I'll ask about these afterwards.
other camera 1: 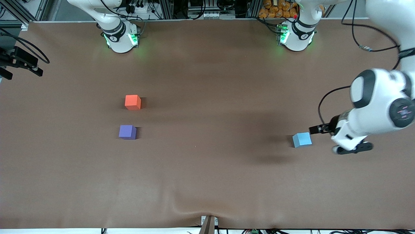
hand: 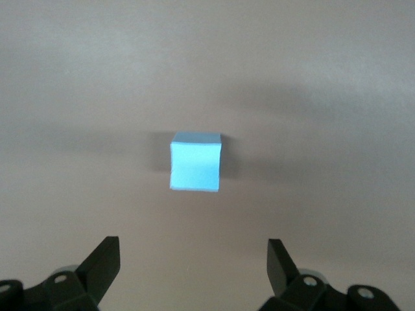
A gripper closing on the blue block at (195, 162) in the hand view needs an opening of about 58 mm.
